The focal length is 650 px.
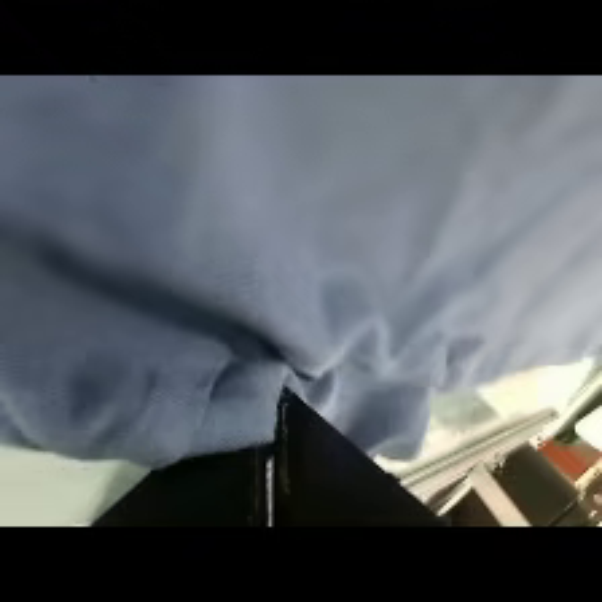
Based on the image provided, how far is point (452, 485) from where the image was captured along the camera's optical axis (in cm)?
61.4

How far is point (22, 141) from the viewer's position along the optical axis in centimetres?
9.3

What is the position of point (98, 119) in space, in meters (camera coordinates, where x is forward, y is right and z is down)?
(0.098, -0.028, -0.029)

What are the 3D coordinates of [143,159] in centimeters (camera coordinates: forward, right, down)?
(10.8, -2.3, -2.5)

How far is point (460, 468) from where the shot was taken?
1.876ft

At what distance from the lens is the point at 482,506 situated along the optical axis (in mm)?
631

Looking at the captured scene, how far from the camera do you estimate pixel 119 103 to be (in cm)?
9.9

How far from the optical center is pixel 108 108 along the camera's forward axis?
9.8cm

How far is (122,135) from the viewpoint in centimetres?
10.2

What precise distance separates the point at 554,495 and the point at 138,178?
632mm

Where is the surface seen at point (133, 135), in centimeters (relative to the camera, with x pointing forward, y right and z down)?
(10.4, -2.4, -2.8)

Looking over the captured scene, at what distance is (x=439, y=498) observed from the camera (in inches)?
24.36

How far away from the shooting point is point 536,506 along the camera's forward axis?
2.035 feet
